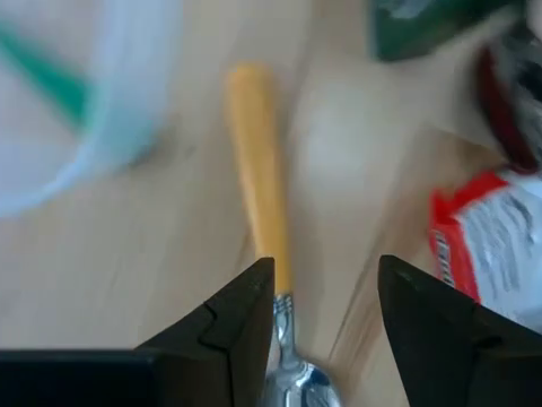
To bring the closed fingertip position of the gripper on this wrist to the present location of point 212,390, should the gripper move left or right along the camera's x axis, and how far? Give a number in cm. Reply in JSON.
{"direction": "left", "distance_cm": 2.6}

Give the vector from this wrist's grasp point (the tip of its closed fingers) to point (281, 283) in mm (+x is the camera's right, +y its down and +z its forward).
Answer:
(-12, 15, 54)

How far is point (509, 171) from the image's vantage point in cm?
15.2

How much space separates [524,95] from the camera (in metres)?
0.144

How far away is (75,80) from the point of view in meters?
0.153

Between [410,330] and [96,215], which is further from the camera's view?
[96,215]

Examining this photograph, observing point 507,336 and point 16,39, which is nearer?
point 507,336

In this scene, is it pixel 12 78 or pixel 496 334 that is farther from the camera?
pixel 12 78

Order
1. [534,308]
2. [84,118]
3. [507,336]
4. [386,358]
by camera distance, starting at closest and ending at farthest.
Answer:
[507,336] → [534,308] → [84,118] → [386,358]

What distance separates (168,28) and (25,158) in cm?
8.0

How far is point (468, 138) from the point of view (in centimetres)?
16.5

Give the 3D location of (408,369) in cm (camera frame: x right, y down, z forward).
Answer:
(3.2, 3.9, 8.3)

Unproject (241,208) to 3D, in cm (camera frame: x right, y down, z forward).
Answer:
(-1.3, 0.2, 16.4)

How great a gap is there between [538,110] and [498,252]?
63mm

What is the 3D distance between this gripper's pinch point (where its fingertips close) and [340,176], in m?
0.066

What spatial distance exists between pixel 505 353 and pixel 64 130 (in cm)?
16.7

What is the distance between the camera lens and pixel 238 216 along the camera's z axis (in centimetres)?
16.4

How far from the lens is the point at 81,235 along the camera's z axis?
0.162 metres

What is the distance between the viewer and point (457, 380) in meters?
0.062

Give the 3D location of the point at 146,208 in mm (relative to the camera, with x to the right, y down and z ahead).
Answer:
(-54, 2, 162)

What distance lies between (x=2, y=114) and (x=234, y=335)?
148 millimetres

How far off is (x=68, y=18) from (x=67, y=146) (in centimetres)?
5.0

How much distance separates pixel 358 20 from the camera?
6.18 inches

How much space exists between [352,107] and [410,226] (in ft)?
0.201

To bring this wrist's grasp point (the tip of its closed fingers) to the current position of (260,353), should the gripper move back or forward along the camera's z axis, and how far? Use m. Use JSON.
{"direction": "back", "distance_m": 0.026}

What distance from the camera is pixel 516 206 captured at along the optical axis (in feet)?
0.445

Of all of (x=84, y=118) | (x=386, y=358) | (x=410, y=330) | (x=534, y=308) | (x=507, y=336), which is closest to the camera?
(x=507, y=336)
